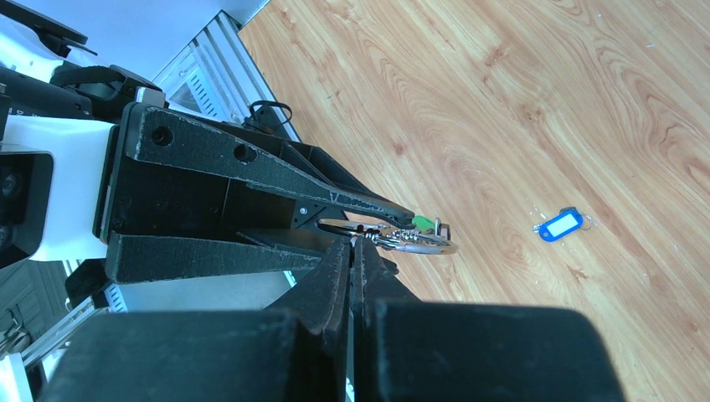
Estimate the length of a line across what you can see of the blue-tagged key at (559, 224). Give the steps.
Actual size ≈ 5.1 cm
Edge pixels: (539, 235), (581, 213)
Size in pixels = √((581 − 539)² + (235 − 213)²) = 47 px
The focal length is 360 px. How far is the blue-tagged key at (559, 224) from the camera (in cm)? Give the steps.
Distance = focal length × actual size ÷ size in pixels = 360 × 5.1 ÷ 47 = 39.1 cm
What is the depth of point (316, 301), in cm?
7.9
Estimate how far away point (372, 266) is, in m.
0.104
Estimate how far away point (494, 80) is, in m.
0.455
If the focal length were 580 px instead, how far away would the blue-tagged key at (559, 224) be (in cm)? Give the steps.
Distance = focal length × actual size ÷ size in pixels = 580 × 5.1 ÷ 47 = 62.9 cm
